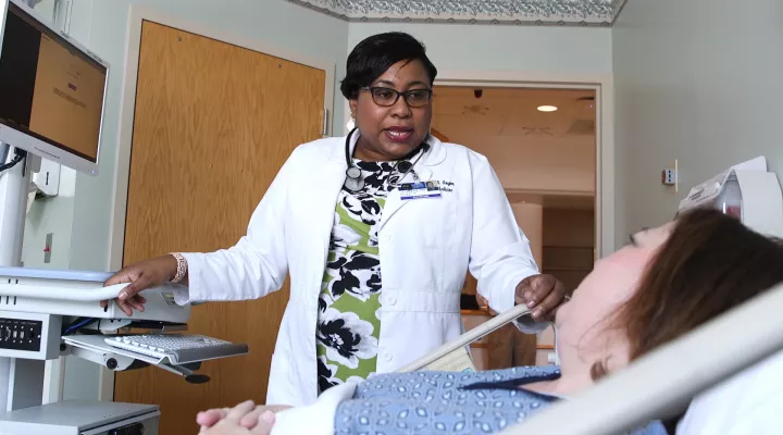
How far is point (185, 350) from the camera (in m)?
1.556
